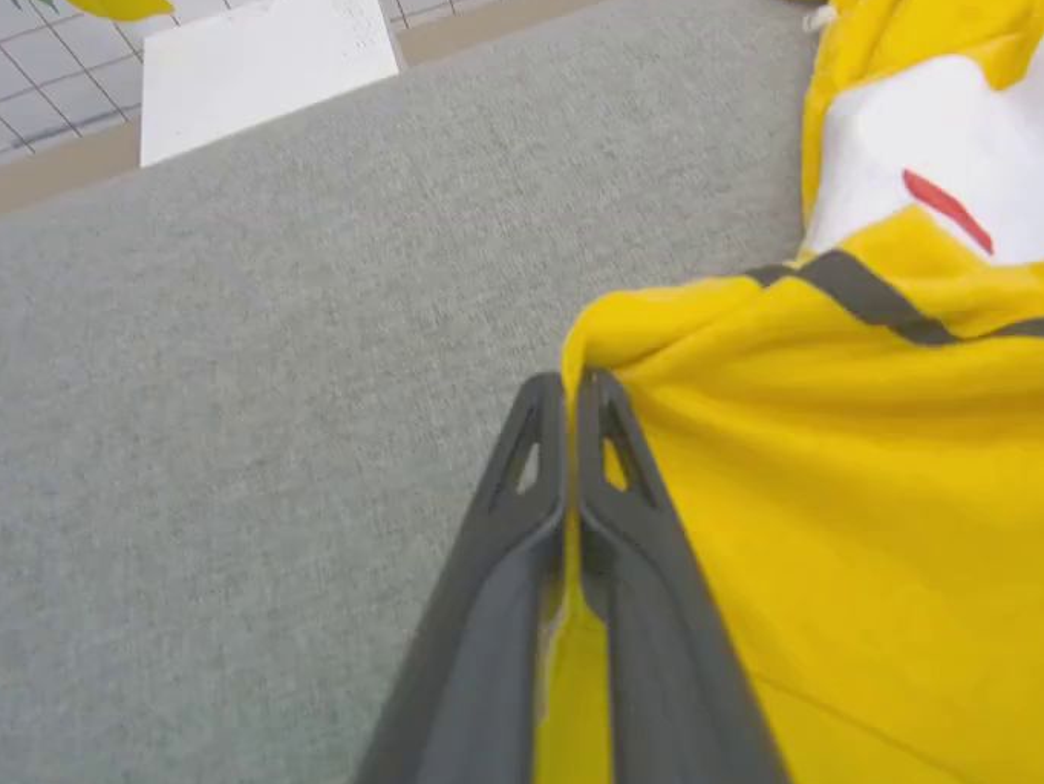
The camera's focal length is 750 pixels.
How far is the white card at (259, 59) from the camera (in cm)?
63.0
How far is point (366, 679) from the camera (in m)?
0.143
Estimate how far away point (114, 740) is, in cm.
14.5
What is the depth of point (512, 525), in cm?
7.8
